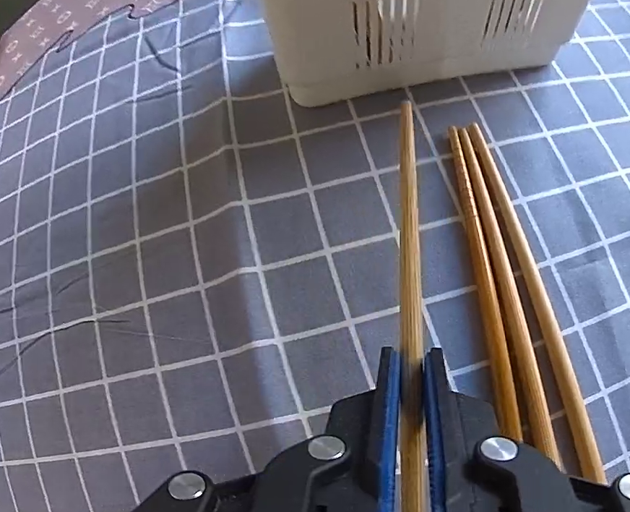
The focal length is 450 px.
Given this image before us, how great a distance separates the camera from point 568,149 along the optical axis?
6.48 inches

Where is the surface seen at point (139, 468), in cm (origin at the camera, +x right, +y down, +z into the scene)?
(-7.1, 8.0, 14.8)

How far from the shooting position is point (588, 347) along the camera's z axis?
13.8 cm

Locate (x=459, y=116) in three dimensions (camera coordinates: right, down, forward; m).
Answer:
(0.060, -0.061, 0.177)

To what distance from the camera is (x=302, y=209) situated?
6.77 inches

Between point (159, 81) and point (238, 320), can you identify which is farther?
point (159, 81)

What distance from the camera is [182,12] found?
22.7cm

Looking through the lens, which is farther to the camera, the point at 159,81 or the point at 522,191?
the point at 159,81

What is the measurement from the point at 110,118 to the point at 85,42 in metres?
0.085

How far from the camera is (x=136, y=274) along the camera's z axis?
6.85 inches

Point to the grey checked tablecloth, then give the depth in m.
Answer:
(160, 228), 0.179 m

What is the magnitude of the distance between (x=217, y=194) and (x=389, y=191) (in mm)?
70

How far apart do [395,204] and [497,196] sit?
40 millimetres

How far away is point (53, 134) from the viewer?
211mm

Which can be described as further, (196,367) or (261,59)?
(261,59)

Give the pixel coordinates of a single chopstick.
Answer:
[410,228]

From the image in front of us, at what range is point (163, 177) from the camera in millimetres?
187

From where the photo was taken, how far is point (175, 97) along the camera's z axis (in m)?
0.203
